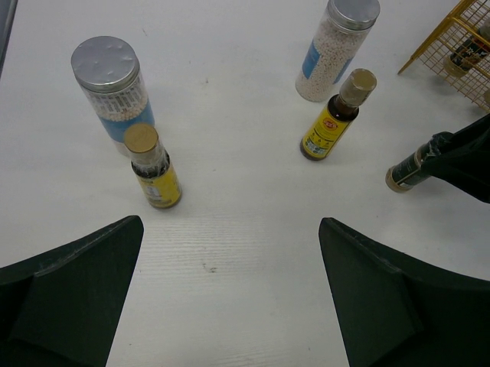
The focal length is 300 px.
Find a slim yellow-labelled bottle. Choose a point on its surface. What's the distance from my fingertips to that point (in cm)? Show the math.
Where the fingertips would meet: at (230, 222), depth ≈ 14.9 cm
Slim yellow-labelled bottle: at (341, 111), depth ≈ 32.3 cm
Ahead = object depth - fingertip depth = 32.3 - 14.9 = 17.4 cm
Right of the fingertips ≈ 11.3 cm
Down from the fingertips ≈ -10.1 cm
Total distance = √(ahead² + right² + down²) = √(17.4² + 11.3² + (-10.1)²) = 23.1 cm
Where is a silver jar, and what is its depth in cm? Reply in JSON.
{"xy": [104, 61], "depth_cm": 26.5}
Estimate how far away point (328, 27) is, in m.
0.343
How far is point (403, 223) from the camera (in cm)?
40.6
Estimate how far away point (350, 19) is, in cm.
32.2
